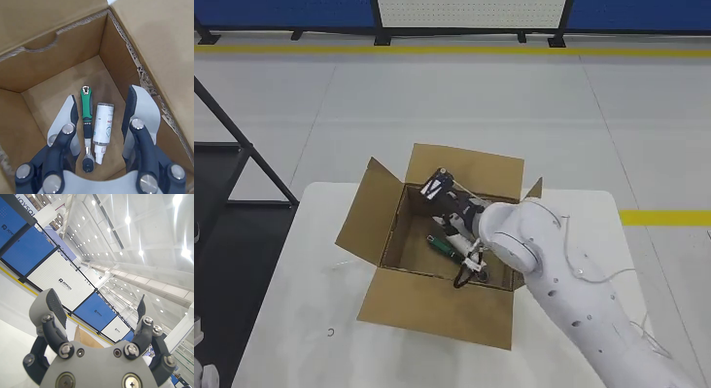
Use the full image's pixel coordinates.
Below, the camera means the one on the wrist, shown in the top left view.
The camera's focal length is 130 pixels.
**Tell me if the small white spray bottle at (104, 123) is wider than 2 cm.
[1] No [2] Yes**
[2]

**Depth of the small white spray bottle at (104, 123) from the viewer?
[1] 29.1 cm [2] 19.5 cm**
[1]

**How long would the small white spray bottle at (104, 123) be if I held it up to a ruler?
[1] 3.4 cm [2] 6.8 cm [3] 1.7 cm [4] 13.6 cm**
[4]

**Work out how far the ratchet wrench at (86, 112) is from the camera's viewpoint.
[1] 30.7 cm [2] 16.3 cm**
[1]

